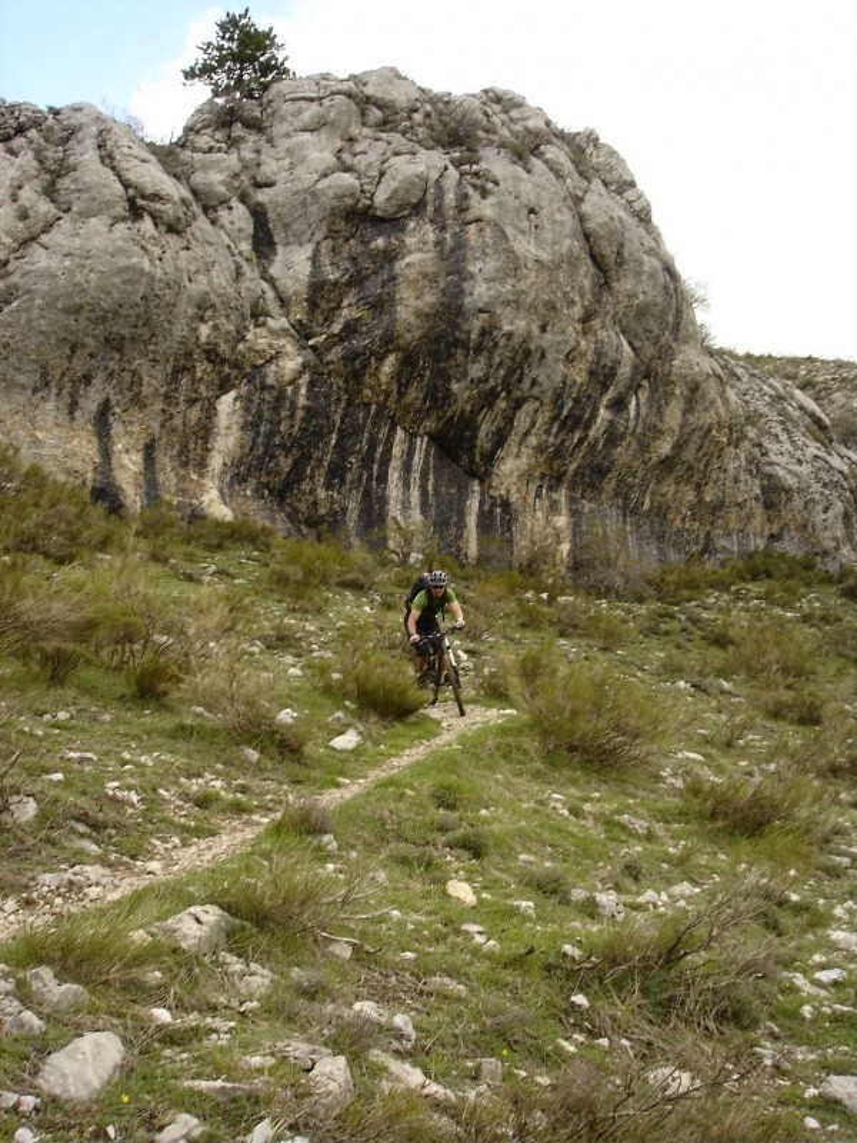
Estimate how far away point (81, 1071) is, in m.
3.332
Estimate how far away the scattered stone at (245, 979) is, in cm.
439.5
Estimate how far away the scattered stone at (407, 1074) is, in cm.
391.4
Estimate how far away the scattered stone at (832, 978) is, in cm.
591.4
